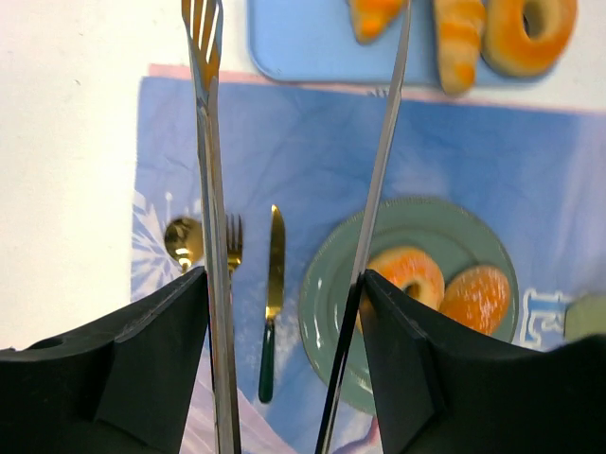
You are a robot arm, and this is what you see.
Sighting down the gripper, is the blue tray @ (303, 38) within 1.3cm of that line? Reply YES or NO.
NO
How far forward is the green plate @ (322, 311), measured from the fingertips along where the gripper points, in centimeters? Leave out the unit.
8.7
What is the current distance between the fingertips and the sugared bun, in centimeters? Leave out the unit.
25.1
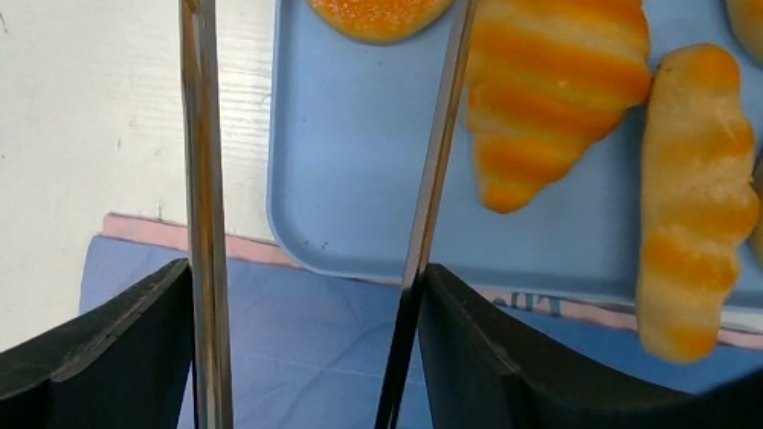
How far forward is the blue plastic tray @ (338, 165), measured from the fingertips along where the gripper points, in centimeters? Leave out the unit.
12.1
